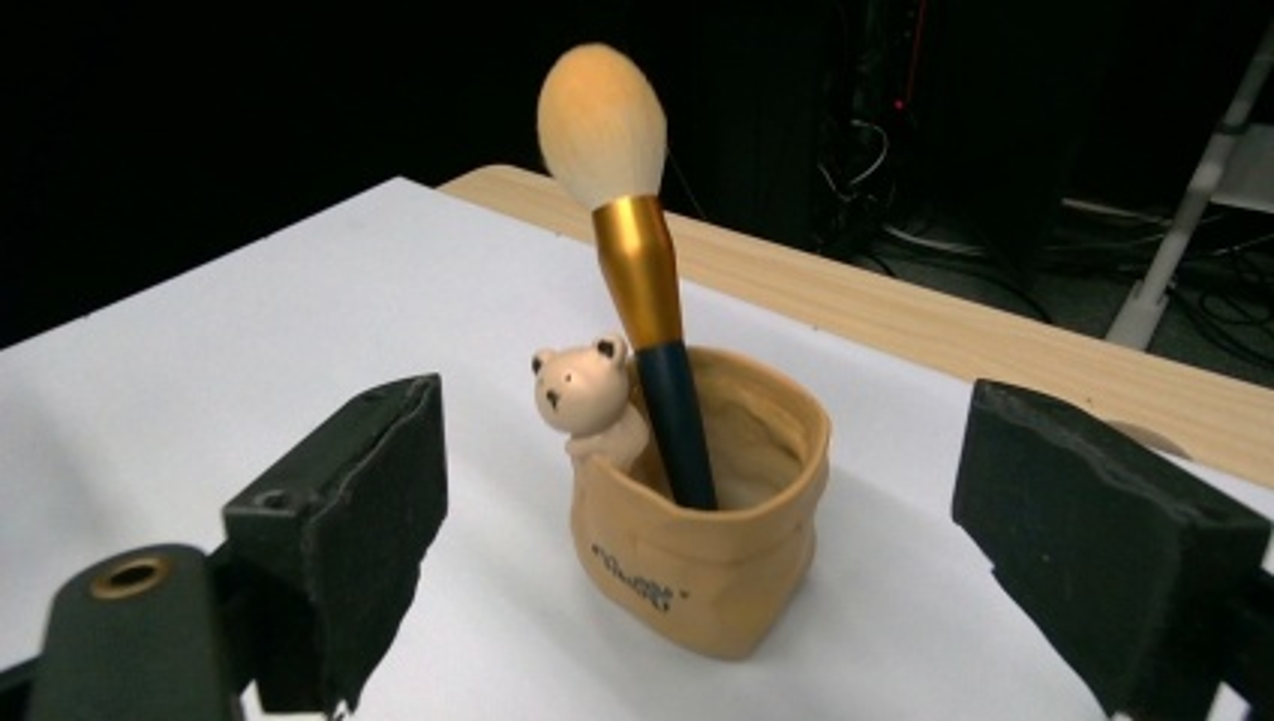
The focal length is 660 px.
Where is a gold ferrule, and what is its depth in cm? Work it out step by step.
Pixel: (635, 238)
Opposite edges: (622, 200), (658, 343)
Size in pixels = √((658 - 622)² + (343 - 200)²) = 147 px
Real size ≈ 4.5 cm
Distance = focal length · real size / size in pixels = 660 · 4.5 / 147 = 20.2 cm
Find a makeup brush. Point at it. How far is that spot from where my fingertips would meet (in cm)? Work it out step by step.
Where the fingertips would meet: at (687, 398), depth ≈ 11.2 cm
Makeup brush: at (602, 127), depth ≈ 19.8 cm
Forward = object depth - fingertip depth = 19.8 - 11.2 = 8.6 cm
Right of the fingertips ≈ -1.9 cm
Down from the fingertips ≈ -7.7 cm
Total distance = √(forward² + right² + down²) = √(8.6² + (-1.9)² + (-7.7)²) = 11.7 cm
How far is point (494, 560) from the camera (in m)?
0.256
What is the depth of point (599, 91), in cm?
19.8
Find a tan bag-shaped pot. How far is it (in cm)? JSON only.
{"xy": [701, 569], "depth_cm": 18.2}
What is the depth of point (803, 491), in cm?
17.5
